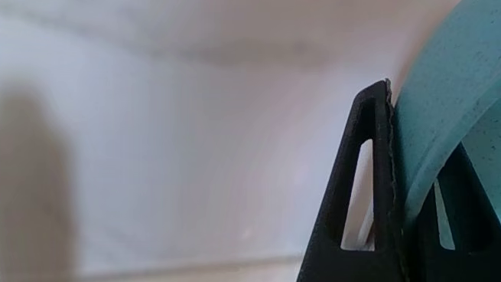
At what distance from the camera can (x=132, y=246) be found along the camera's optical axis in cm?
47.9

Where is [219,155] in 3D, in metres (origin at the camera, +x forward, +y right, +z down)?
(0.447, -0.025, 0.013)

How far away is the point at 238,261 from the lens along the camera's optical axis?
51.2cm

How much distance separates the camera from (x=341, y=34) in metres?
0.41

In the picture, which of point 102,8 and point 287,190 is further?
point 287,190

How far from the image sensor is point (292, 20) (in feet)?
1.28

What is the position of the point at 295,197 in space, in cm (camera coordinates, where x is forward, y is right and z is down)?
(49.0, 4.5, 5.5)

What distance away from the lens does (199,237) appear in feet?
1.60

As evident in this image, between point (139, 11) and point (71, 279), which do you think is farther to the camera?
point (71, 279)

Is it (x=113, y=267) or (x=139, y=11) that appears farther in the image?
(x=113, y=267)

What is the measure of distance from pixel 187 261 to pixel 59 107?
0.19m

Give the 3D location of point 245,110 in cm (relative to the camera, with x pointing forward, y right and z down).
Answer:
(42.8, -0.3, -2.6)

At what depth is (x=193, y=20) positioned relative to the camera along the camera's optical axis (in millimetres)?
378

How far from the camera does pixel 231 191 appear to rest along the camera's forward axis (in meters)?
0.47

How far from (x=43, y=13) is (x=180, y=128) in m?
0.13

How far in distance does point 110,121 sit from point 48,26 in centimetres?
8.2

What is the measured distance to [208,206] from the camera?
0.47 meters

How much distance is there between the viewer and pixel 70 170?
42.6cm

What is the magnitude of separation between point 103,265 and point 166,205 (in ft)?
0.27

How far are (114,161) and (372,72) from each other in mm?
227

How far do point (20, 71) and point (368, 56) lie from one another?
26.3 cm
